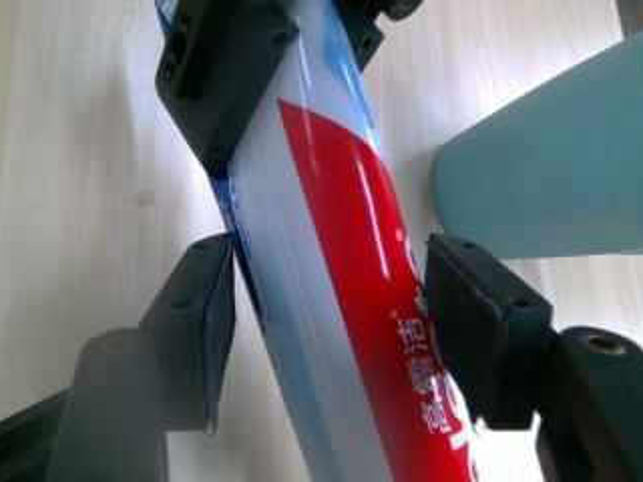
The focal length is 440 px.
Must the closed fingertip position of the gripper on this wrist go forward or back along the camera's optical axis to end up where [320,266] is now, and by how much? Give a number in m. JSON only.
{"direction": "back", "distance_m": 0.039}

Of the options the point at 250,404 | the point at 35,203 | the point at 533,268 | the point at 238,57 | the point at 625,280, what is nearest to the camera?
the point at 238,57

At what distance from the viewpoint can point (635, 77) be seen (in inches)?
6.11

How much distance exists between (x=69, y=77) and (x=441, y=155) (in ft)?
0.576

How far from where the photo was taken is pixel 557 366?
0.068m

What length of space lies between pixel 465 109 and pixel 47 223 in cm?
23.2

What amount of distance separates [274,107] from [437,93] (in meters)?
0.207

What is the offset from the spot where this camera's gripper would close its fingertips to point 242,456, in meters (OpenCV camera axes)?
(-0.028, 0.069, 0.037)

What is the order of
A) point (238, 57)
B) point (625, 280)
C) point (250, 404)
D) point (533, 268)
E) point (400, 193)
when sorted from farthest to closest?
point (625, 280)
point (533, 268)
point (400, 193)
point (250, 404)
point (238, 57)

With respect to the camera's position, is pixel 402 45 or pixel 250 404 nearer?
pixel 250 404

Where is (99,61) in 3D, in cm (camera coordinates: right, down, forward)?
(-7.7, -6.3, 14.6)

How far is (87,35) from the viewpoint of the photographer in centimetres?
14.5

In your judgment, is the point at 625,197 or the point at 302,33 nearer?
the point at 302,33

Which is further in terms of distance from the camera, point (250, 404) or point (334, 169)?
point (250, 404)

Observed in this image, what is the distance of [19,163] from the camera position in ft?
0.412

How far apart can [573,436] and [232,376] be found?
11.2cm

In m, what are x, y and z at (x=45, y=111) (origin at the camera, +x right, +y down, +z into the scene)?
(-0.088, -0.041, 0.132)

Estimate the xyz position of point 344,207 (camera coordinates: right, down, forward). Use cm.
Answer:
(0.4, -0.6, 7.3)

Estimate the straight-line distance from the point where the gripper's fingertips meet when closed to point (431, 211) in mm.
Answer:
132

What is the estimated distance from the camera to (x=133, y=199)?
0.144m

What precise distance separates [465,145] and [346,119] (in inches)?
6.51

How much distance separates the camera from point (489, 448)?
223mm

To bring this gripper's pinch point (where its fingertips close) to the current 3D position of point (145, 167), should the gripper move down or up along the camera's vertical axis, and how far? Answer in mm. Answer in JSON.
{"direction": "up", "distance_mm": 32}

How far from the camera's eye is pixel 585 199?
17.4 cm

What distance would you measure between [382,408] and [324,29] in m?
0.065

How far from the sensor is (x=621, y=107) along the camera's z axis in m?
0.157

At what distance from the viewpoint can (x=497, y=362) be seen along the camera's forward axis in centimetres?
7.1
